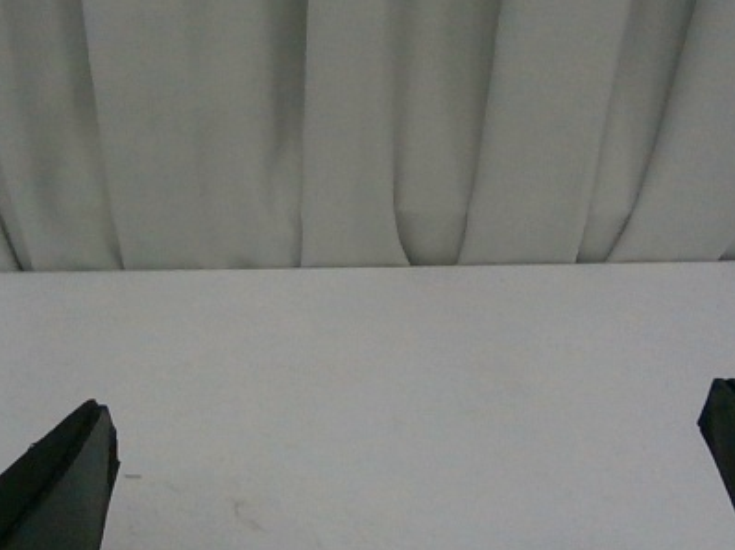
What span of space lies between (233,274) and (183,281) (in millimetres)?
40

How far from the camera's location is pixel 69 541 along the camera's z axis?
88 mm

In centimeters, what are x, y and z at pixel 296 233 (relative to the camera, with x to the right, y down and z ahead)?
(-5.6, -3.3, 57.4)

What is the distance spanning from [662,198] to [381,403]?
0.872ft

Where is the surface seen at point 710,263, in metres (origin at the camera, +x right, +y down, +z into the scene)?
(0.281, -0.011, 0.623)

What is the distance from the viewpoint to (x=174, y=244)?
570 mm

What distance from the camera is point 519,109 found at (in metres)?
0.495

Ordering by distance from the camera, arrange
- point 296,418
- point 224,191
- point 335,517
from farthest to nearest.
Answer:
point 224,191
point 296,418
point 335,517

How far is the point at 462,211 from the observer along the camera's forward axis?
57.0 cm

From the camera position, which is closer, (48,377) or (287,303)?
(48,377)

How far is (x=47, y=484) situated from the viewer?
0.273 ft

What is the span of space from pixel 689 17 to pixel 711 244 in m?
0.198

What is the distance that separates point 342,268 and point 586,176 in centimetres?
20.0

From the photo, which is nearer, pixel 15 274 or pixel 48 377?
pixel 48 377

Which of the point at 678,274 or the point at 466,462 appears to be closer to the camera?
the point at 466,462

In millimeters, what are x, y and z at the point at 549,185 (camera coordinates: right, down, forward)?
(131, -66, 542)

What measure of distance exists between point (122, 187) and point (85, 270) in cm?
10.0

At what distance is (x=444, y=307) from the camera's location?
1.849ft

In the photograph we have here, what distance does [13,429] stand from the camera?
0.445 meters

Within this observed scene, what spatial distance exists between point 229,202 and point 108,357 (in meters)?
0.142

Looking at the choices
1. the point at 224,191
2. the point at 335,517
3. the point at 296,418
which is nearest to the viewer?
the point at 335,517

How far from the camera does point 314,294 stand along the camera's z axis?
1.876ft

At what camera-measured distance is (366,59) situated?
464mm
